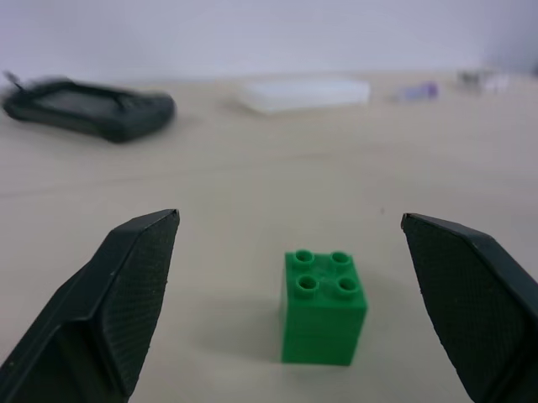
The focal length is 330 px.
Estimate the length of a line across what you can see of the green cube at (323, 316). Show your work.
Physical span ≈ 4.7 cm
Endpoints: (321, 364), (326, 254)
Span in pixels = √((326 - 321)² + (364 - 254)²) = 110 px
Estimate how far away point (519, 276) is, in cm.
6.3
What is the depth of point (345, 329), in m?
0.131
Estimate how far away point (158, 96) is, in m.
0.404
